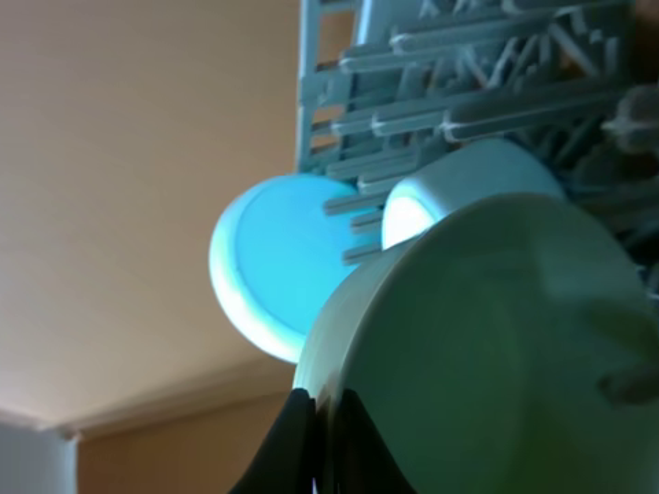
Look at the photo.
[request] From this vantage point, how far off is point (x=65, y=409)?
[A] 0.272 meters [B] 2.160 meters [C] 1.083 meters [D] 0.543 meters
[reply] [C]
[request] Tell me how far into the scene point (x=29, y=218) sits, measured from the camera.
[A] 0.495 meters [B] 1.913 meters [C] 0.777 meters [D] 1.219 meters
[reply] [A]
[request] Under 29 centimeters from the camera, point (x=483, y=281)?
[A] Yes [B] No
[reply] [A]
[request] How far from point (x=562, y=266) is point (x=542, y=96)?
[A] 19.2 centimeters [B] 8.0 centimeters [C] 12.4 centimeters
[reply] [B]
